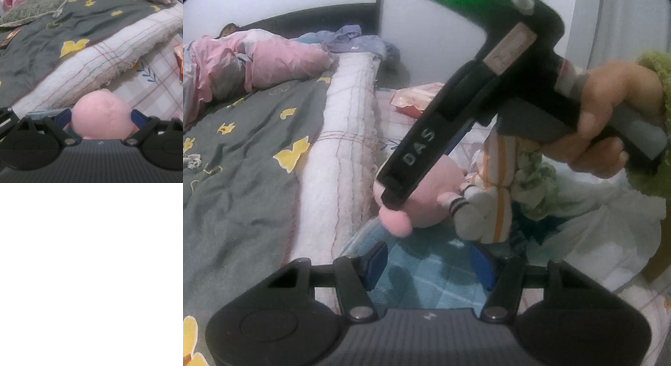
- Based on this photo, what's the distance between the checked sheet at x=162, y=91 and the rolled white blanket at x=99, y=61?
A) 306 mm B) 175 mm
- B) 175 mm
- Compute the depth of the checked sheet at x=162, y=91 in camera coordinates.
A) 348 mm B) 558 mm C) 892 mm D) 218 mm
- D) 218 mm
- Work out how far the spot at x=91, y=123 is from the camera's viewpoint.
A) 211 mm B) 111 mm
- B) 111 mm
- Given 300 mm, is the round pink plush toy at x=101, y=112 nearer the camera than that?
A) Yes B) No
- A) Yes
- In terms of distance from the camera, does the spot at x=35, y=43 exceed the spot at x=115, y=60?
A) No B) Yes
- B) Yes
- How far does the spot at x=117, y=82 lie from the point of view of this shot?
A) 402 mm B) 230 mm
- B) 230 mm
